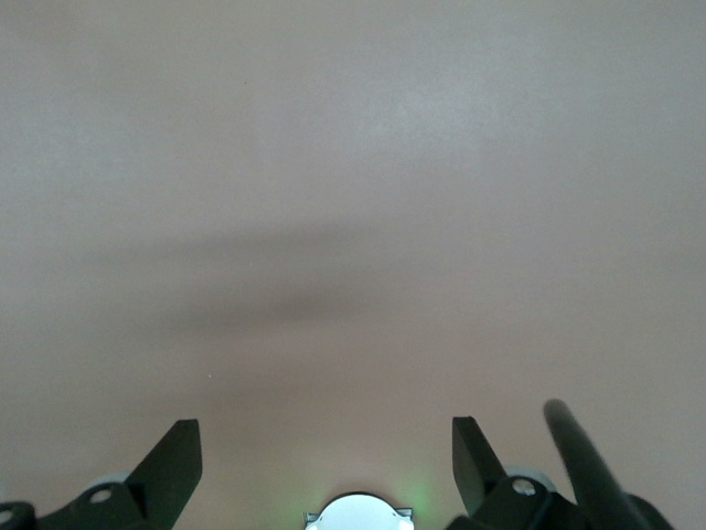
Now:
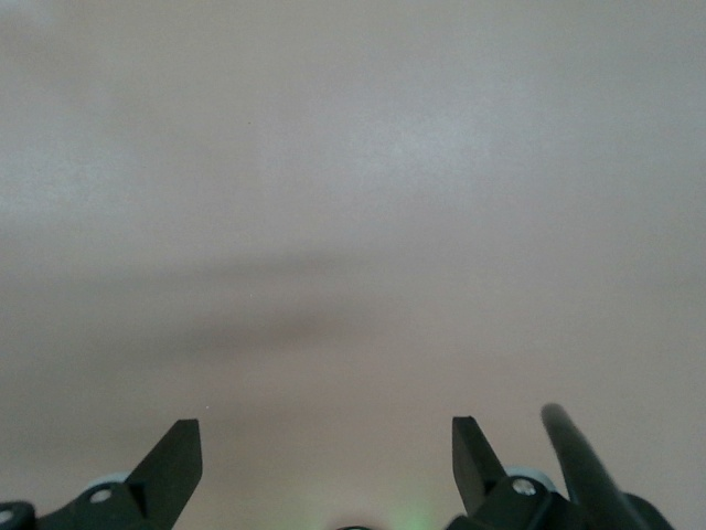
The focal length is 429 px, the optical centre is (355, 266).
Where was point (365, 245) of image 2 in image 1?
[368, 212]
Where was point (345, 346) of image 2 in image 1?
[348, 315]
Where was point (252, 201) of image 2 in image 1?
[250, 166]
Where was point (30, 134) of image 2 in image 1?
[17, 96]
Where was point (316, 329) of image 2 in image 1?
[317, 298]
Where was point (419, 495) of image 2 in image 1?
[422, 463]
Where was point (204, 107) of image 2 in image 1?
[198, 66]
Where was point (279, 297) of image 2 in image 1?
[280, 266]
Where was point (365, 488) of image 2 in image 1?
[368, 456]
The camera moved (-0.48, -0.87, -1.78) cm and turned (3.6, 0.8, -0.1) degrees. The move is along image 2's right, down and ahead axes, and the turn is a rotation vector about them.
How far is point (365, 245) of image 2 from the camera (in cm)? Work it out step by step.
In image 1: (368, 212)
Lens distortion: small
Without the rotation = (368, 212) rotated by (-3.6, -0.8, 0.1) degrees = (362, 239)
Parallax in y = 239 - 245 = -6 px, too small to triangulate
Estimated depth ≈ 63.9 cm
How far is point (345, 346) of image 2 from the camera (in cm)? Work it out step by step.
In image 1: (348, 315)
Lens distortion: small
Without the rotation = (348, 315) rotated by (-3.6, -0.8, 0.1) degrees = (342, 343)
Parallax in x = 342 - 345 = -3 px, too small to triangulate
Estimated depth ≈ 66.5 cm
